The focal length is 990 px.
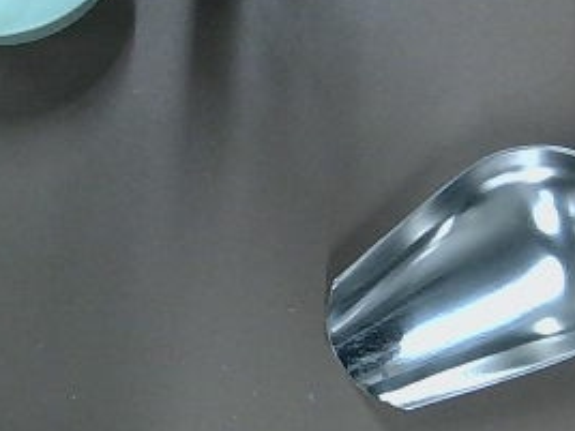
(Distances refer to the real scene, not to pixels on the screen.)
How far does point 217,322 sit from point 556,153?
0.573ft

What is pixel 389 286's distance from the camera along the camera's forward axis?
0.470 meters

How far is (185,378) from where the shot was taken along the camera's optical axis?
1.556 ft

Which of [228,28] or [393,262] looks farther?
[228,28]

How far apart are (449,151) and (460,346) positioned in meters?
0.100

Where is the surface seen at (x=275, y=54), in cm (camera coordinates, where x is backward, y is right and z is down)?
(-51.0, -0.6, -8.1)

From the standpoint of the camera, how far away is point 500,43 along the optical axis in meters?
0.518

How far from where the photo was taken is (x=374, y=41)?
514 mm

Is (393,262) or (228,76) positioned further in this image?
(228,76)

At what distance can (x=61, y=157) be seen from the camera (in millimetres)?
493

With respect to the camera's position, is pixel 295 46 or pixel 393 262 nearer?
pixel 393 262

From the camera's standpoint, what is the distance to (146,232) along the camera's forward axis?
488 millimetres

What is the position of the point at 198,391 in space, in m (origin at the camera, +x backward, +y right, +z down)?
(-0.474, -0.043, 0.085)

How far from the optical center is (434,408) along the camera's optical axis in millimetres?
478

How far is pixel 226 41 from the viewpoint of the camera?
0.510m

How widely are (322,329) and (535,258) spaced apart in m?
0.103

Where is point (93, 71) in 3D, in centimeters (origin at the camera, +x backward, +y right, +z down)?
(-50.2, -9.9, -7.3)

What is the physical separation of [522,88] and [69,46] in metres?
0.229

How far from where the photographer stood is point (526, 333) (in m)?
0.465

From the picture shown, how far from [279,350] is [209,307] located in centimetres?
4.0

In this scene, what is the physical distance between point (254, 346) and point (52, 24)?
179mm
